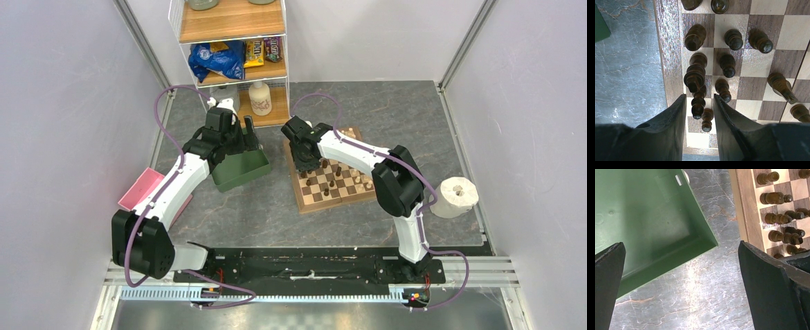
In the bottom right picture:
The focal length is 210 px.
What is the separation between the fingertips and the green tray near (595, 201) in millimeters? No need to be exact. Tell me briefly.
177 mm from the fingertips.
